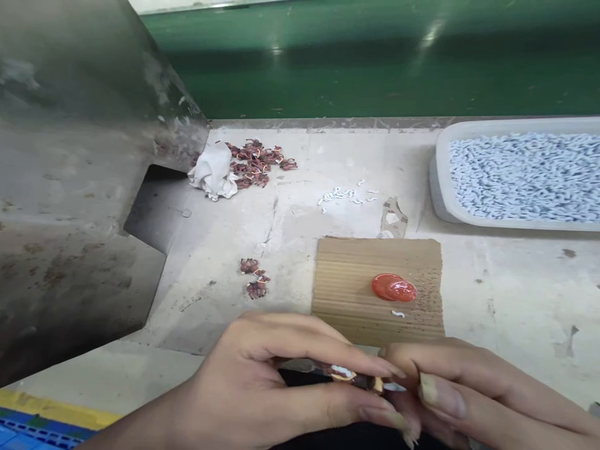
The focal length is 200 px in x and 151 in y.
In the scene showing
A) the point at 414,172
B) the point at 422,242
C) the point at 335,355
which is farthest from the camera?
the point at 414,172

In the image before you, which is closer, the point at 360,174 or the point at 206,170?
the point at 206,170

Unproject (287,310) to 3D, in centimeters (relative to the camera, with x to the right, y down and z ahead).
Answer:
(-1.6, 13.5, 23.2)

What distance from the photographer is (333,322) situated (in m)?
0.223

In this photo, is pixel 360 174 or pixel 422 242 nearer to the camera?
pixel 422 242

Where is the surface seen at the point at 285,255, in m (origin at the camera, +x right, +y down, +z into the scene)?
(-0.020, 0.051, 0.251)

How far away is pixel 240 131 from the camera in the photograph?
30.7 centimetres

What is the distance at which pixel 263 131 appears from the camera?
306mm

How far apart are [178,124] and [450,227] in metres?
0.374

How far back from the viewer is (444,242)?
255 mm

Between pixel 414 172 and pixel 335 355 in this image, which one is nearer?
pixel 335 355

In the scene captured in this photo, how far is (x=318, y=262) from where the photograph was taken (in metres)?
0.244

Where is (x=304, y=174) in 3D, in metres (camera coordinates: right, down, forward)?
(0.005, -0.095, 0.286)

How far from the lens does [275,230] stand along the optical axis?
260mm

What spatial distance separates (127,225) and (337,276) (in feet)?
1.040

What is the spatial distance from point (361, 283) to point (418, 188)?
0.178 meters

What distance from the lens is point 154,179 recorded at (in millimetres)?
290

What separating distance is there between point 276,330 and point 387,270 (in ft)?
0.567

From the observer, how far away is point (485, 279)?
0.802ft

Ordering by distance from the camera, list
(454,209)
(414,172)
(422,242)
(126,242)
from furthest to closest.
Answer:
1. (414,172)
2. (422,242)
3. (454,209)
4. (126,242)

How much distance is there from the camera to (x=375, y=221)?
0.263m

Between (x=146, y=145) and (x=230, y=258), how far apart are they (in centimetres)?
19.2

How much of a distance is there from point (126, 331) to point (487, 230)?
44.7 centimetres
